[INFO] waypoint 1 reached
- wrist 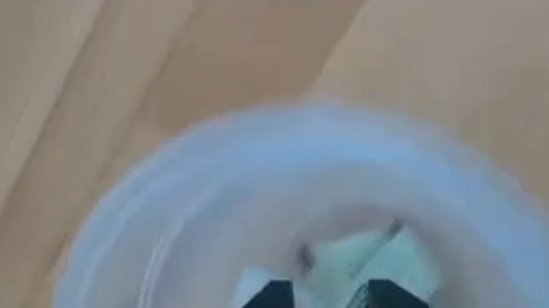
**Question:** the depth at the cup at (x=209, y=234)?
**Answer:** 20.3 cm

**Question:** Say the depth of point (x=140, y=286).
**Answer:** 20.8 cm

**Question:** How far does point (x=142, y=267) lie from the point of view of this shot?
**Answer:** 20.8 cm

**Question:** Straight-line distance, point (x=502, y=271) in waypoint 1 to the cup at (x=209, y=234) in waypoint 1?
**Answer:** 9.2 cm

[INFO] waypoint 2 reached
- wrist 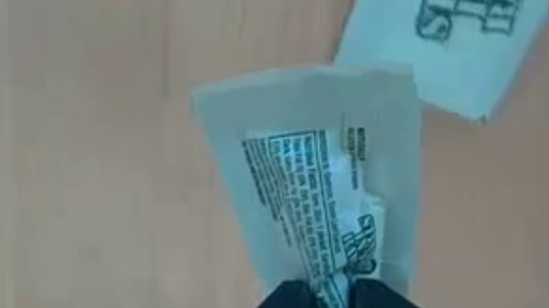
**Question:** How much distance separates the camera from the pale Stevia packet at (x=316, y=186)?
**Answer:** 9.5 cm

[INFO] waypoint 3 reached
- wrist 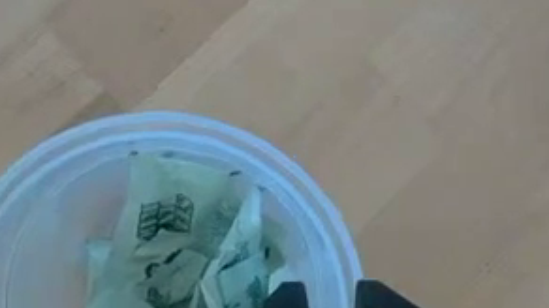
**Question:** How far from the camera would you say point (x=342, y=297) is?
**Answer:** 15.7 cm

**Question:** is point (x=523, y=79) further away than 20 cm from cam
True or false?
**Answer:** true

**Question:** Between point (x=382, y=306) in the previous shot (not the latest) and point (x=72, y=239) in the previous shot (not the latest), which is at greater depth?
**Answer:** point (x=72, y=239) in the previous shot (not the latest)

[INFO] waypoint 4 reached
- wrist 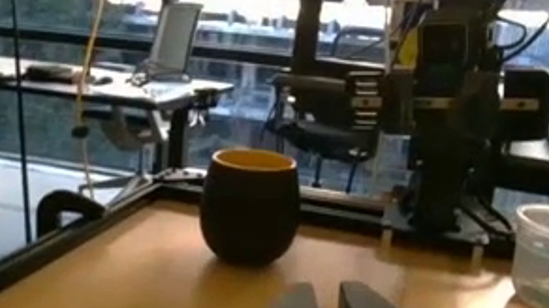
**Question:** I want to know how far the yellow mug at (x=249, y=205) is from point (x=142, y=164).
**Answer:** 277.4 cm

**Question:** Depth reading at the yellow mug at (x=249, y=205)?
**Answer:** 59.4 cm

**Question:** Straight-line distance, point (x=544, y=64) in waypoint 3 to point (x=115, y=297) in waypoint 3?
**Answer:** 18.7 cm

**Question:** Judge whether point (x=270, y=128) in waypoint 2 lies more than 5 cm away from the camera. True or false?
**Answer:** true

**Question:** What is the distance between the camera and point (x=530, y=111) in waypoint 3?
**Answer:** 24.8 cm

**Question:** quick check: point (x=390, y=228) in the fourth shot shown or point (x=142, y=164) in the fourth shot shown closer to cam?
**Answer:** point (x=390, y=228) in the fourth shot shown

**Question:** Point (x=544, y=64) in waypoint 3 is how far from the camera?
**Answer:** 24.9 cm

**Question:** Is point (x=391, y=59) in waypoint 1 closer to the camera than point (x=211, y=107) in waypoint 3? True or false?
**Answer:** true

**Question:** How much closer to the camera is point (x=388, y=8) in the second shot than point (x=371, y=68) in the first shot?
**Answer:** 6.8 cm

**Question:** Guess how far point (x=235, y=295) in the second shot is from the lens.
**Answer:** 14.8 cm

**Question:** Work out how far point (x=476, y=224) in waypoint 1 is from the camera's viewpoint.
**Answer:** 17.9 cm

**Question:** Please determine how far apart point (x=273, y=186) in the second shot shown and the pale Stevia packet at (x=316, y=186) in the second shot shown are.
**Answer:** 0.7 cm

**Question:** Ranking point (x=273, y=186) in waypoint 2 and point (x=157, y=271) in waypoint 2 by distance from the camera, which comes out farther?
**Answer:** point (x=157, y=271) in waypoint 2

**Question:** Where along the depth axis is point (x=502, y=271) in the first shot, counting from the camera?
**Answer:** 17.7 cm

